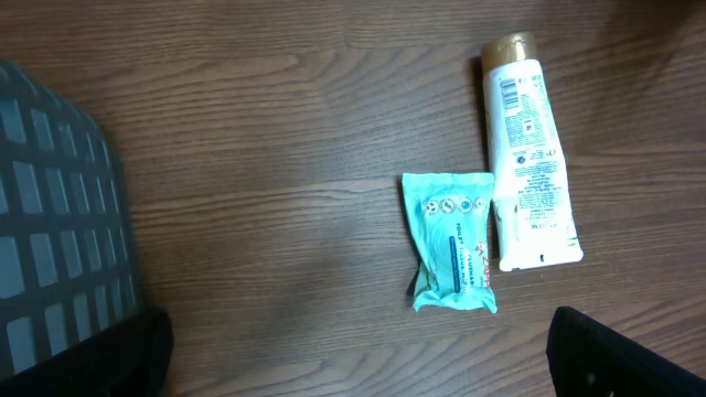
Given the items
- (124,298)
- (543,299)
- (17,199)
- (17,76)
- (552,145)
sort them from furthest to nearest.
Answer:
(543,299)
(552,145)
(124,298)
(17,76)
(17,199)

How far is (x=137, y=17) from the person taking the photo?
0.318 meters

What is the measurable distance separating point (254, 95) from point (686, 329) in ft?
1.648

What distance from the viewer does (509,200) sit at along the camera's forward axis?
0.326 meters

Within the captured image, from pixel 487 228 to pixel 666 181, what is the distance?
21.1 centimetres

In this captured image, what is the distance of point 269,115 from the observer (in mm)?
330

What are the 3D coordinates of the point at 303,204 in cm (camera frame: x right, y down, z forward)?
(-4.7, 0.5, 33.1)

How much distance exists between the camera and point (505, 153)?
0.325 meters

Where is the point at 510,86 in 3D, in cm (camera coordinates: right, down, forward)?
(13.9, -10.1, 32.0)

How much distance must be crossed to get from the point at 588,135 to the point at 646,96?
81 mm

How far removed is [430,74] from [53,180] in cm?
30.7

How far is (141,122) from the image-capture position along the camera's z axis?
0.317 metres

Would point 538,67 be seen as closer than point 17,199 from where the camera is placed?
No

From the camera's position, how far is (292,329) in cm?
32.8

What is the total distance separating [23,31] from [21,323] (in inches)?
11.25

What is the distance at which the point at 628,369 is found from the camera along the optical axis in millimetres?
63

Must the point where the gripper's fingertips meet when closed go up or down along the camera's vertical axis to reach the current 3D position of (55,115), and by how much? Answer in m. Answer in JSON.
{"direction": "up", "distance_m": 0.086}

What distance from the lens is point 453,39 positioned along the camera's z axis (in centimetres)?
35.3

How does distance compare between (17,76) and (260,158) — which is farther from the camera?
(260,158)

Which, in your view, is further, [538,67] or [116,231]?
[538,67]

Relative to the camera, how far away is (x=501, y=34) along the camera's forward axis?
1.179 feet

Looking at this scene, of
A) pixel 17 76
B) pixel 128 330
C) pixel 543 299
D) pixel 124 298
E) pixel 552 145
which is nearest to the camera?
pixel 128 330

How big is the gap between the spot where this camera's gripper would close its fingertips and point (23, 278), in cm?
16.7

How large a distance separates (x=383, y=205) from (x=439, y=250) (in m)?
0.066

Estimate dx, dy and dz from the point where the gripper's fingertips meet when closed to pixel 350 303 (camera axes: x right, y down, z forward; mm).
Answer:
(-4, 64, 239)

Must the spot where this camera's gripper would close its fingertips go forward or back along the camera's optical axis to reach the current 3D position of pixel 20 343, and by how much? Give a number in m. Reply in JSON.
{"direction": "forward", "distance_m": 0.060}

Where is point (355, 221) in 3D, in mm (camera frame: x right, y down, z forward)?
(1, 20, 337)
